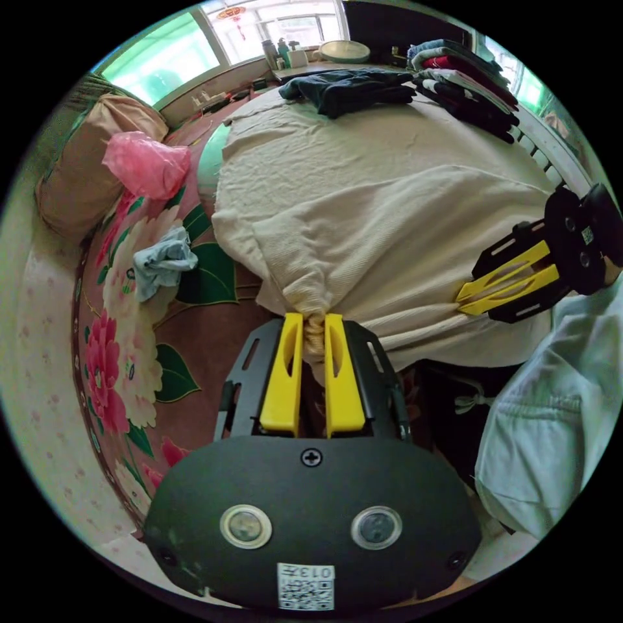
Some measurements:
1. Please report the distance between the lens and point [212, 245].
The range from the camera to point [212, 245] is 0.359 meters.
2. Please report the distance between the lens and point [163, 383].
The range from the camera to point [163, 383] is 0.312 meters.
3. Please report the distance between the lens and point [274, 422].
The range from the camera to point [274, 422] is 0.061 meters.
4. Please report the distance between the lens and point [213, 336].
The range from the camera to point [213, 336] is 0.319 meters.
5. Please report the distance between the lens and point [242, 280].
The range from the camera to point [242, 280] is 0.333 meters.
